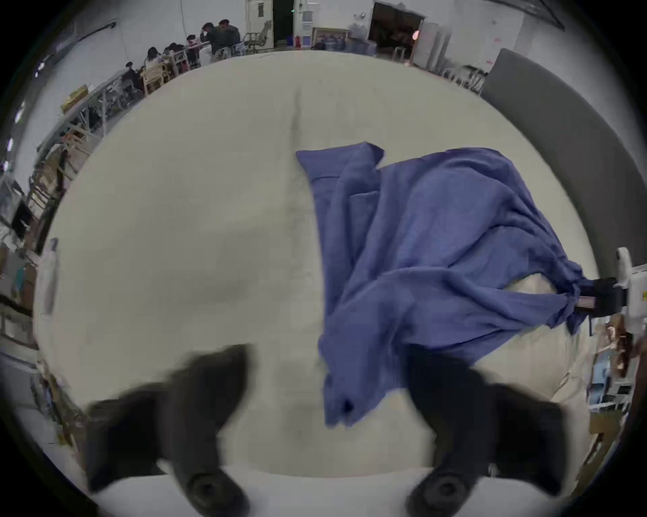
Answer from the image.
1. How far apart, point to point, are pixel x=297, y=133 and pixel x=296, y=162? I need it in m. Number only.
0.060
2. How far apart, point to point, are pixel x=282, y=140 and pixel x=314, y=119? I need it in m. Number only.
0.068
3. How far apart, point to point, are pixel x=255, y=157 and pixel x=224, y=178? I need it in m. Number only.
0.041
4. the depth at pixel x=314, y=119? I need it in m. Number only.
0.220
